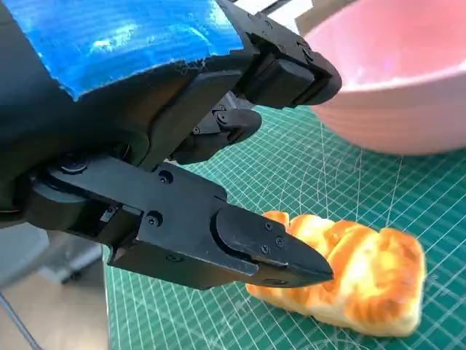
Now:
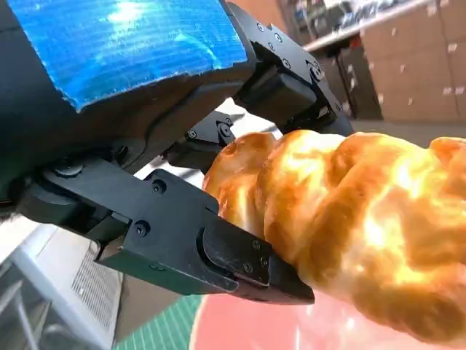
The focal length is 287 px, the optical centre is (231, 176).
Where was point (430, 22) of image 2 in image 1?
out of view
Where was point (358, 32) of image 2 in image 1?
out of view
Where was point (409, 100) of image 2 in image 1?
out of view
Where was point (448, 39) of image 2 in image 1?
out of view
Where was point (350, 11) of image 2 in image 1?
out of view
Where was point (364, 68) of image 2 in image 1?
out of view
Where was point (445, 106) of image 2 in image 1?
out of view
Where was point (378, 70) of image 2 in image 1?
out of view
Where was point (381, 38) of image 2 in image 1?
out of view
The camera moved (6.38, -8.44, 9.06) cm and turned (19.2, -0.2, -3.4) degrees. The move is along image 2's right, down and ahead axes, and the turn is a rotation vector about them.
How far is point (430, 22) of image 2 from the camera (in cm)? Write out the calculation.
In image 1: out of view, so can't triangulate
Depth by eye ≈ 165.5 cm
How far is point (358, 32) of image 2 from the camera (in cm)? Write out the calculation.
In image 1: out of view, so can't triangulate
Depth by eye ≈ 219.4 cm
